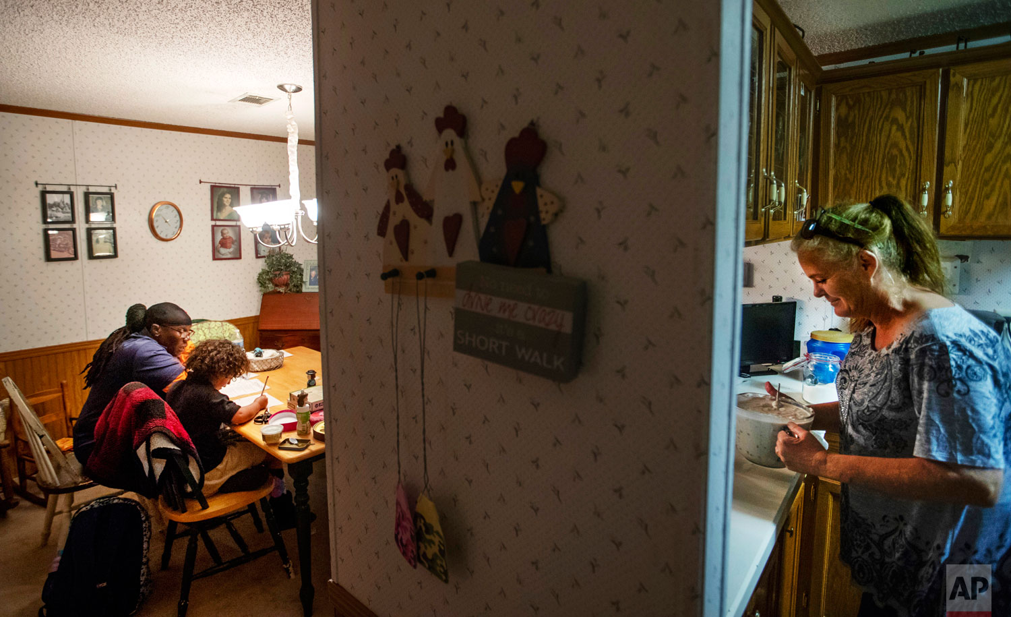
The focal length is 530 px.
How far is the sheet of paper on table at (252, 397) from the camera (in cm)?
297.9
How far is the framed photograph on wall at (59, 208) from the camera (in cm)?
434.0
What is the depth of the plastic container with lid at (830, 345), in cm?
266.6
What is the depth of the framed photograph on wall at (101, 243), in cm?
457.4
